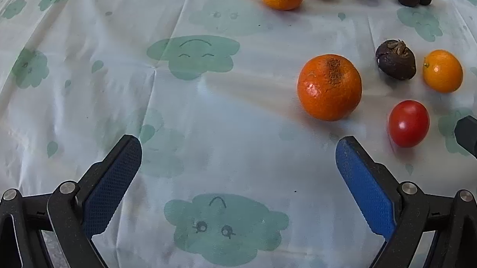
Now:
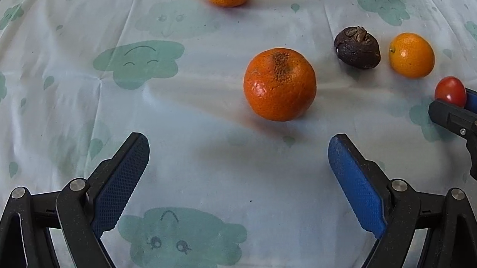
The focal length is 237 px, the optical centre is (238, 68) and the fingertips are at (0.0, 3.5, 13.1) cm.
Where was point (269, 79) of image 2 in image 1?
[324, 82]
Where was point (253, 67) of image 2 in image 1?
[309, 70]
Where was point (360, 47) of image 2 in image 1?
[399, 59]
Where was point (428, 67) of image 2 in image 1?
[457, 83]
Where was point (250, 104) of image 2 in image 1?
[302, 103]
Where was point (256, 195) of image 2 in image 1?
[300, 187]
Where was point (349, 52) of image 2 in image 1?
[390, 63]
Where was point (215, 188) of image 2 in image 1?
[263, 178]
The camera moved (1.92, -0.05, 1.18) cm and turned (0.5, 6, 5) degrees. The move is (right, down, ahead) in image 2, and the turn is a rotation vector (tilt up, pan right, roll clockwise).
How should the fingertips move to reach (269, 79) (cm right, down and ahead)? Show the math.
Same point in image 1: (324, 82)
Lens distortion: too large to triangulate
Depth: about 12.0 cm
Right of the camera = (x - centre x) * depth / focal length = (269 - 238) * 12.0 / 237 = 1.6 cm
Down from the camera = (y - centre y) * depth / focal length = (79 - 68) * 12.0 / 237 = 0.6 cm
Offset = (right, down, depth) - fingertips = (1.6, 0.6, 12.0) - (0.0, 3.5, 13.1) = (1.6, -2.9, -1.1) cm
Between the fingers? no
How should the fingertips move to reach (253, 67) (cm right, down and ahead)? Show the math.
Same point in image 1: (309, 70)
Lens distortion: small
With the camera's turn undone = (309, 70) rotated by (-0.5, -6, -5) degrees = (283, 67)
Disparity in x = 283 - 253 = 30 px
Pixels from centre = 283 - 238 = 45 px
Depth = (focal length * move right - pixels from centre * move ahead) / disparity = (237 * 1.92 - 45 * 1.18) / 30 = (455.04 - 53.1) / 30 = 401.94 / 30 = 13.4 cm
Right of the camera = (x - centre x) * depth / focal length = (253 - 238) * 13.4 / 237 = 0.8 cm
Down from the camera = (y - centre y) * depth / focal length = (67 - 68) * 13.4 / 237 = -0.1 cm
Offset = (right, down, depth) - fingertips = (0.8, -0.1, 13.4) - (0.0, 3.5, 13.1) = (0.8, -3.6, 0.3) cm
Between the fingers? no
